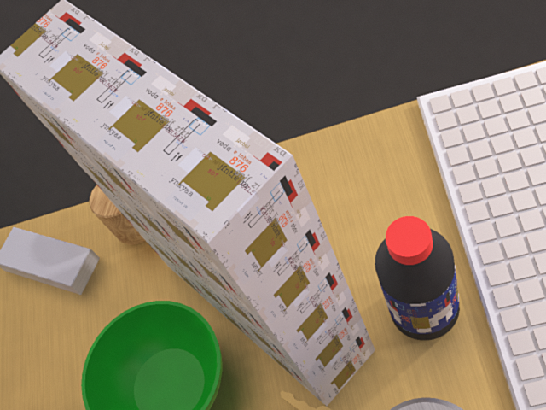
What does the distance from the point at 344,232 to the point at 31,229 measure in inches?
12.27

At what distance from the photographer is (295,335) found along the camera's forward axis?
1.584 ft

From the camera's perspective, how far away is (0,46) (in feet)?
7.187

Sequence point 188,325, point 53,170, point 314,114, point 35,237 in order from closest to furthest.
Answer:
1. point 188,325
2. point 35,237
3. point 314,114
4. point 53,170

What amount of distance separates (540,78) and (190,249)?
0.393 m

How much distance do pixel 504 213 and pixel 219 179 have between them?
32.9 cm

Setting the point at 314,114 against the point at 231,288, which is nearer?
the point at 231,288

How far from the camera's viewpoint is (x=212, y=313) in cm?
66.3

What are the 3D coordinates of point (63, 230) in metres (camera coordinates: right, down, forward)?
(-0.202, 0.024, 0.746)

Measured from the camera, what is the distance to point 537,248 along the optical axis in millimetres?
600

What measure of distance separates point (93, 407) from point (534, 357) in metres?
0.337

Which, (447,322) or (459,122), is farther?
(459,122)

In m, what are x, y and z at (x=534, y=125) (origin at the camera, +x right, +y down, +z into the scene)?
(0.222, -0.067, 0.656)

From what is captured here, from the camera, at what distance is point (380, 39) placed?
1.856 m

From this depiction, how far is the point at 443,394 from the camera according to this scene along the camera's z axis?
0.581 metres

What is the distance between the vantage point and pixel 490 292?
1.953 ft

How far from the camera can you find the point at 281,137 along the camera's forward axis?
5.868 feet
